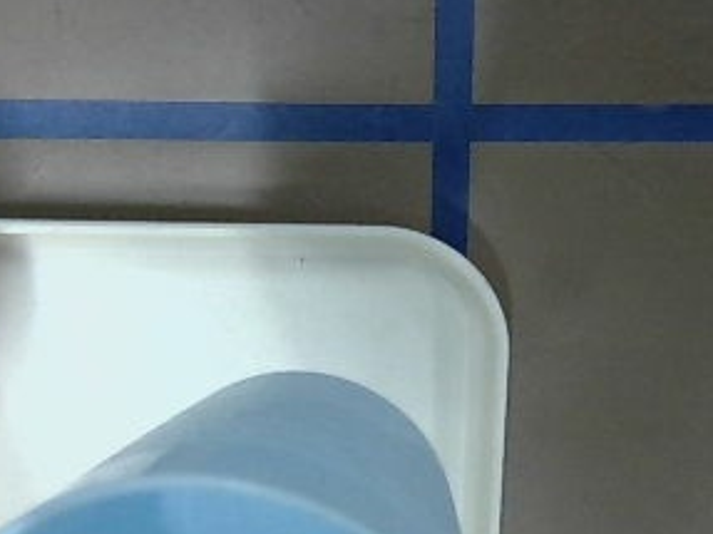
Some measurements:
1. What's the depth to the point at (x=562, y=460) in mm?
~325 millimetres
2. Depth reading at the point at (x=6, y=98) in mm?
~299 millimetres
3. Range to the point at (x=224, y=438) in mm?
~170 millimetres
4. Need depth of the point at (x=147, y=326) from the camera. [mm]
~315 millimetres
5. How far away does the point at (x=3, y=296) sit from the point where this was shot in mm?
~313 millimetres
